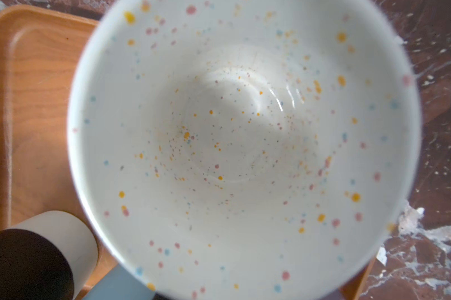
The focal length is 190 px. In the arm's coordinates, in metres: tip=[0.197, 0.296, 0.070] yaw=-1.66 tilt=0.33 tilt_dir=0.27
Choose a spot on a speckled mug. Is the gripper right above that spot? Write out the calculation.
Speckled mug: at (244, 122)
Going straight down, the gripper lands at: (220, 197)
Offset right in the picture ≈ 0.017 m
Offset up in the picture ≈ 0.059 m
Picture right, in the arm's axes = (cos(yaw), sin(yaw)) = (cos(-1.66), sin(-1.66)) = (-0.089, -0.996)
Picture up, in the arm's axes = (-sin(yaw), cos(yaw)) = (0.996, -0.089)
Move = offset right × picture right + offset up × picture up = 0.017 × (-0.089, -0.996) + 0.059 × (0.996, -0.089) = (0.057, -0.022) m
New position = tip + move = (0.197, 0.296) + (0.057, -0.022) = (0.254, 0.274) m
Length of the move = √(0.057² + (-0.022)²) = 0.061 m
Lined up (within 0.02 m)? 0.061 ≥ 0.02, so no
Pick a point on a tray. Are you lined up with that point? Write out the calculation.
Tray: at (35, 39)
Going straight down, the gripper lands at: (220, 197)
Offset right in the picture ≈ -0.141 m
Offset up in the picture ≈ 0.116 m
Picture right, in the arm's axes = (cos(yaw), sin(yaw)) = (cos(-1.66), sin(-1.66)) = (-0.089, -0.996)
Picture up, in the arm's axes = (-sin(yaw), cos(yaw)) = (0.996, -0.089)
Move = offset right × picture right + offset up × picture up = -0.141 × (-0.089, -0.996) + 0.116 × (0.996, -0.089) = (0.128, 0.130) m
New position = tip + move = (0.197, 0.296) + (0.128, 0.130) = (0.325, 0.426) m
Length of the move = √(0.128² + 0.130²) = 0.182 m
Lined up (within 0.02 m)? 0.182 ≥ 0.02, so no
